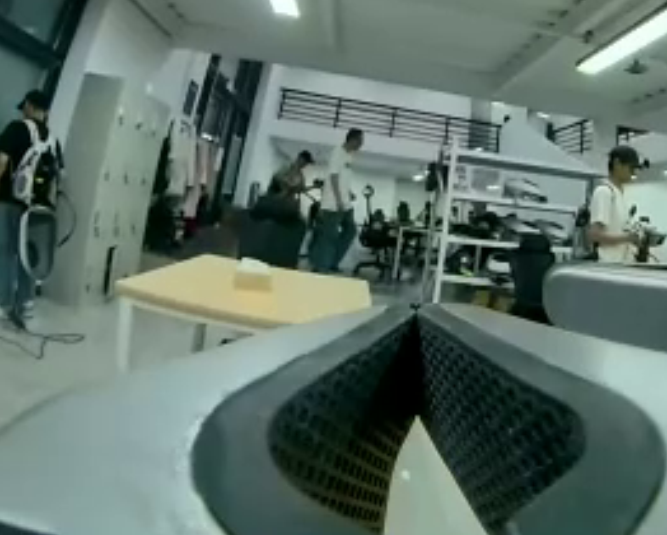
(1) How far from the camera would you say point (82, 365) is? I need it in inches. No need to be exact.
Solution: 90 in
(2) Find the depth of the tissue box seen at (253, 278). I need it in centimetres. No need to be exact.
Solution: 175 cm
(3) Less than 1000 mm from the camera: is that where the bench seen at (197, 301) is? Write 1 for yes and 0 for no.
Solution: 0
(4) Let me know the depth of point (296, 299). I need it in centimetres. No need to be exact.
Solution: 174 cm
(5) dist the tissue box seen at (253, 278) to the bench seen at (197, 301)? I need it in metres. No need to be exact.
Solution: 0.32 m
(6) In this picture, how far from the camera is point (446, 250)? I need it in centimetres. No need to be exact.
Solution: 367 cm
